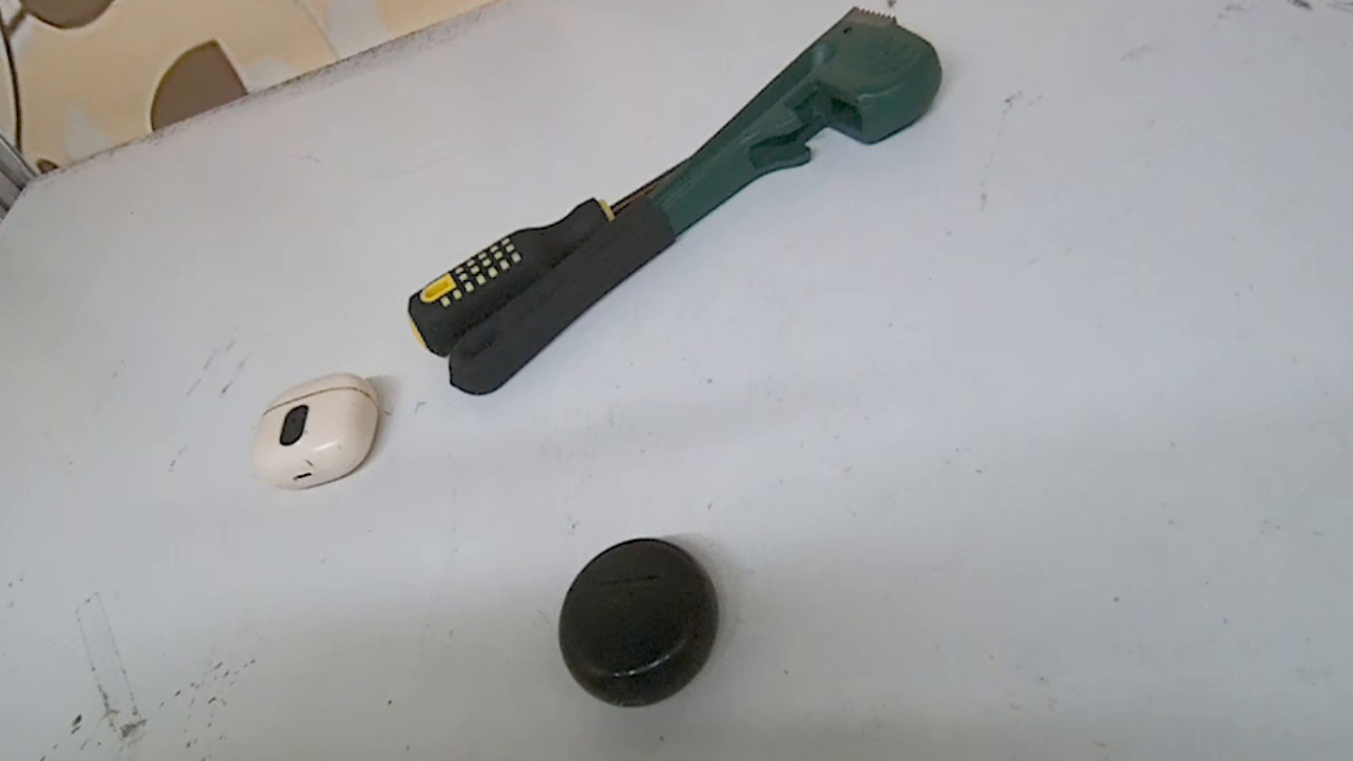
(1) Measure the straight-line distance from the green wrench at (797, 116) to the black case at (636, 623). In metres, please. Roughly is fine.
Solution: 0.21
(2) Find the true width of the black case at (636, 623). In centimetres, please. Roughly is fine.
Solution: 5
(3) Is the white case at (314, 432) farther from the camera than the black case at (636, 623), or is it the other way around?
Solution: white case
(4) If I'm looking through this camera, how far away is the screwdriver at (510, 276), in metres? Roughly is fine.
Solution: 0.38
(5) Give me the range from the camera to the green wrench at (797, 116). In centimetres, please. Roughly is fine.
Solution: 37
